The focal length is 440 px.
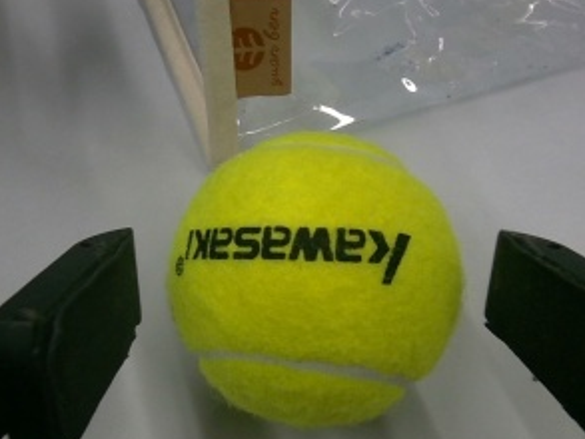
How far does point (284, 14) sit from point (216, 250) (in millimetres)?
82

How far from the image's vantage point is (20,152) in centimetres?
15.9

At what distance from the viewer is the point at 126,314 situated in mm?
85

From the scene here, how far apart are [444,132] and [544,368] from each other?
0.108 meters

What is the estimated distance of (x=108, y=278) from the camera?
0.254ft

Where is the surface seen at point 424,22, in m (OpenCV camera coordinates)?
(0.059, -0.089, 0.198)

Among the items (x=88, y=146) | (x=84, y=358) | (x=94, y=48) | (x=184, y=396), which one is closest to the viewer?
(x=84, y=358)

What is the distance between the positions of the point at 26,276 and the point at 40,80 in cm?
8.8

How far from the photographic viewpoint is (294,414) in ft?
0.294

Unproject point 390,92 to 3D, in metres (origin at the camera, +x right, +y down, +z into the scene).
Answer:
(0.039, -0.051, 0.178)

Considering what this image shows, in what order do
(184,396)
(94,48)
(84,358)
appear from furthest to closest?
(94,48) > (184,396) > (84,358)

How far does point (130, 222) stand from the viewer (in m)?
0.147

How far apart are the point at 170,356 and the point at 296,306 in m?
0.064

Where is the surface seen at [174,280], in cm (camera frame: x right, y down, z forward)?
(-2.2, 1.1, 8.1)

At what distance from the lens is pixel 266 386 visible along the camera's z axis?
0.281 feet

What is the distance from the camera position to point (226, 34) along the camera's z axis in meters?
0.124

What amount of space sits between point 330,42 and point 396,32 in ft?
0.099

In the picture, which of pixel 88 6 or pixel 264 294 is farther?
pixel 88 6

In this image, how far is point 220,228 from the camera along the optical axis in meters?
0.076

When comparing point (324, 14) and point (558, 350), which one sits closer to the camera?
point (558, 350)

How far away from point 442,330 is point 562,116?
13.8 centimetres

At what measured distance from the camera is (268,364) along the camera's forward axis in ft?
0.273

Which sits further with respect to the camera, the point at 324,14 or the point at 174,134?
the point at 324,14
